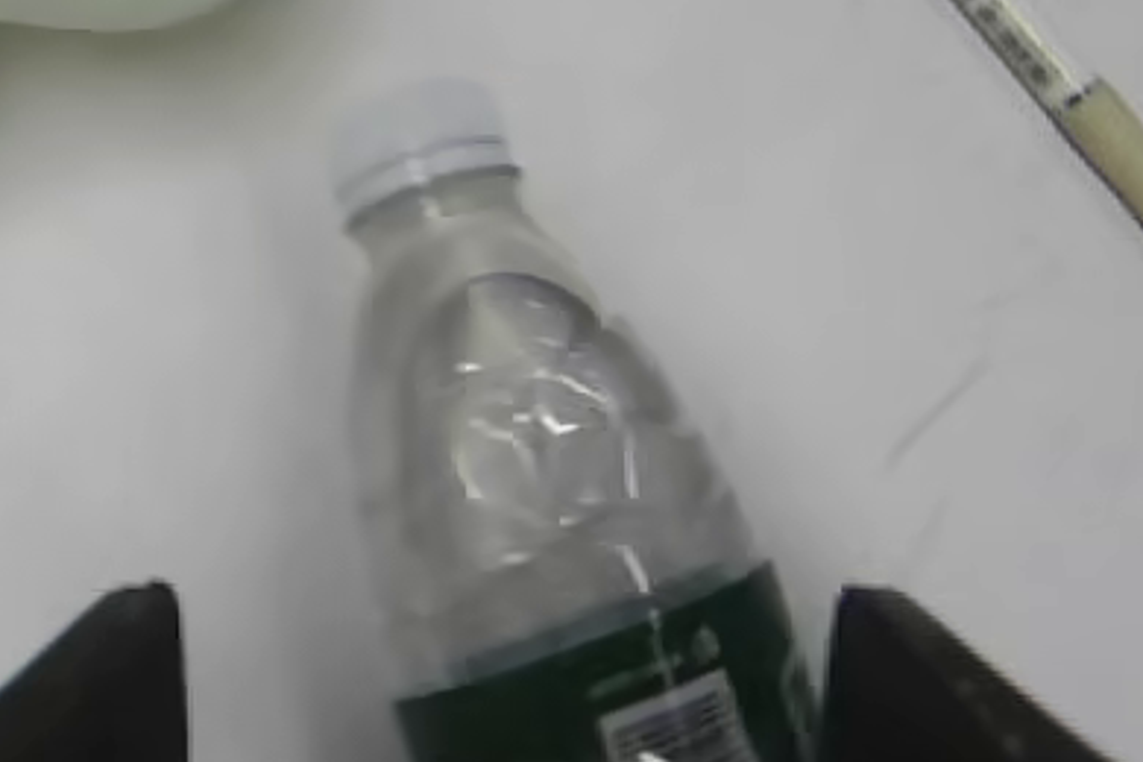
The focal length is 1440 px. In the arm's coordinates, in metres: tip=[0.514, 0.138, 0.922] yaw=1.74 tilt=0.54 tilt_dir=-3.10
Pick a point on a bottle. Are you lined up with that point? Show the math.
Bottle: at (599, 672)
Where the gripper would land: (429, 619)
Gap right in the picture ~ 0.024 m
Gap up in the picture ~ -0.007 m
Picture right, in the arm's axes = (cos(yaw), sin(yaw)) = (cos(1.74), sin(1.74)) = (-0.168, 0.986)
Picture up, in the arm's axes = (-sin(yaw), cos(yaw)) = (-0.986, -0.168)
Move = gap right * picture right + gap up * picture up = 0.024 * (-0.168, 0.986) + (-0.007) * (-0.986, -0.168) = (0.003, 0.025) m
New position = tip + move = (0.514, 0.138) + (0.003, 0.025) = (0.517, 0.163) m
Length of the move = sqrt(0.003**2 + 0.025**2) = 0.025 m
Lined up (within 0.02 m)? 0.025 >= 0.02, so no
